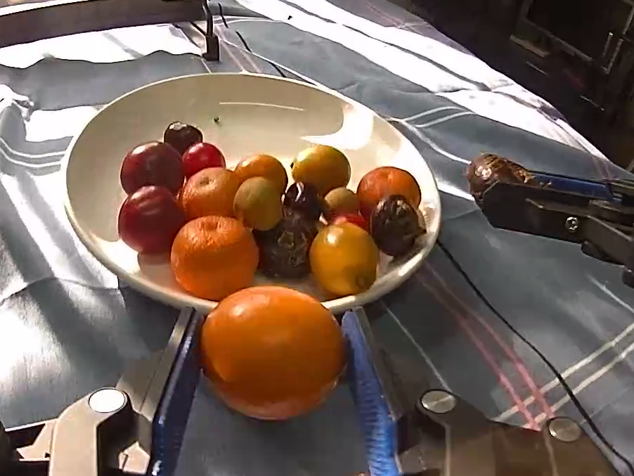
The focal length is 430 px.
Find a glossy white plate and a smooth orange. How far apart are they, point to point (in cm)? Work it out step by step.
Glossy white plate: at (134, 124), depth ≈ 32.6 cm
Smooth orange: at (271, 350), depth ≈ 10.1 cm
Gap in the image plane ≈ 15.0 cm
Depth gap = 32.6 - 10.1 = 22.5 cm
Distance = √(gap in the image plane² + depth gap²) = √(15.0² + 22.5²) = 27.0 cm
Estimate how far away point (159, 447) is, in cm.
7.0
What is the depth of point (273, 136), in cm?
36.3
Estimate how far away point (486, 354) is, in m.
0.226
